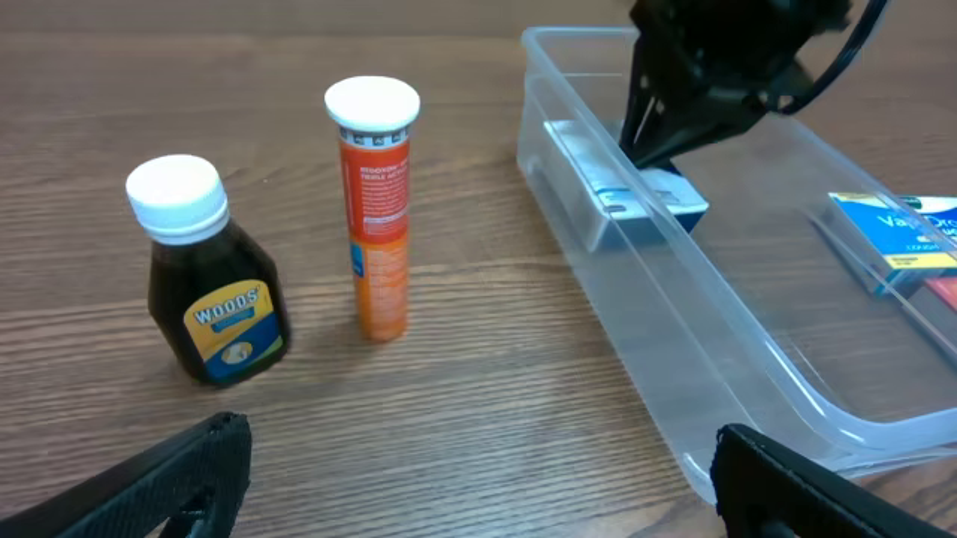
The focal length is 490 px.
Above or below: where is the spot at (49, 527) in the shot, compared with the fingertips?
below
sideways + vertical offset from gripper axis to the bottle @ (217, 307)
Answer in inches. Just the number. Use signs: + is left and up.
[4, -1]
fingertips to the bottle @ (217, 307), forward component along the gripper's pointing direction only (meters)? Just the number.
0.10
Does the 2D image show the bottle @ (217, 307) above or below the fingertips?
above
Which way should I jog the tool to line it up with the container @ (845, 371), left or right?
right
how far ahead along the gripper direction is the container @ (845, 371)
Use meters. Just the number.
0.16
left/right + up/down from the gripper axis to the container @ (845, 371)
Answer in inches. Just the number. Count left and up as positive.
[-8, -4]
